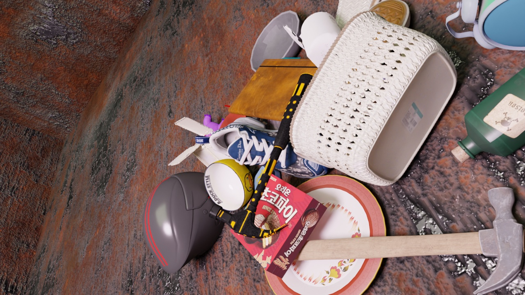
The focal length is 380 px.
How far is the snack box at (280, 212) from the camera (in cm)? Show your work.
Edge pixels: (303, 191), (255, 259)
Actual size across the line of sight ≈ 14.5 cm
Size in the image = √((303 - 255)² + (259 - 191)²) = 83 px
Distance from the camera = focal length · actual size / size in the image = 380 · 14.5 / 83 = 66.4 cm
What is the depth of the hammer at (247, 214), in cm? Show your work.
Edge pixels: (312, 75), (224, 222)
Actual size across the line of sight ≈ 29.4 cm
Size in the image = √((312 - 224)² + (222 - 75)²) = 171 px
Distance from the camera = focal length · actual size / size in the image = 380 · 29.4 / 171 = 65.3 cm
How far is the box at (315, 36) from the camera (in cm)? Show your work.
Edge pixels: (284, 25), (319, 66)
Actual size across the line of sight ≈ 10.9 cm
Size in the image = √((319 - 284)² + (66 - 25)²) = 54 px
Distance from the camera = focal length · actual size / size in the image = 380 · 10.9 / 54 = 76.7 cm
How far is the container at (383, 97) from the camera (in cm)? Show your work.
Edge pixels: (412, 29), (338, 170)
Actual size across the line of sight ≈ 23.8 cm
Size in the image = √((412 - 338)² + (170 - 29)²) = 159 px
Distance from the camera = focal length · actual size / size in the image = 380 · 23.8 / 159 = 56.9 cm
